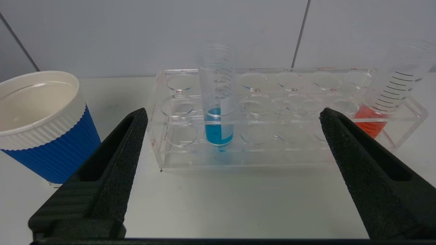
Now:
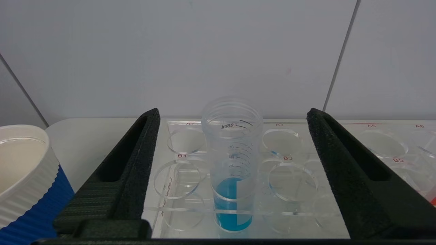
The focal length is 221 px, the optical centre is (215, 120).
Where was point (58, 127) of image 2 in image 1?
hidden
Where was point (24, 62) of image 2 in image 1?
[24, 25]
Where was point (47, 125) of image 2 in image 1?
hidden
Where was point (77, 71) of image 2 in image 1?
[76, 34]
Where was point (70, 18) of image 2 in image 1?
out of view
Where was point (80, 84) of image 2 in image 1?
[79, 46]
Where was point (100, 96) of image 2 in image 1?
[98, 57]
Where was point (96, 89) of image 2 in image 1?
[94, 51]
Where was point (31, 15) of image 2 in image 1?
out of view
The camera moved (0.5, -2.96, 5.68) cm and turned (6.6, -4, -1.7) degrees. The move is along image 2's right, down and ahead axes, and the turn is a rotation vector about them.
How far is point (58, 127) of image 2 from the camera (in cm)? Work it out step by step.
Match in image 1: hidden, so can't triangulate
Estimated depth: about 32.0 cm
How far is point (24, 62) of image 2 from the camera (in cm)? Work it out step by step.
Match in image 1: (24, 25)
Lens distortion: small
With the camera's turn undone = (24, 25) rotated by (-6.6, 4, 1.7) degrees = (59, 53)
Shift in x = 59 - 24 = 35 px
Pixels from centre = 59 - 215 = -156 px
Depth = (focal length * move right - pixels from centre * move ahead) / shift = (221 * 0.5 - (-156) * 5.68) / 35 = (110.5 - (-886.08)) / 35 = 996.58 / 35 = 28.5 cm
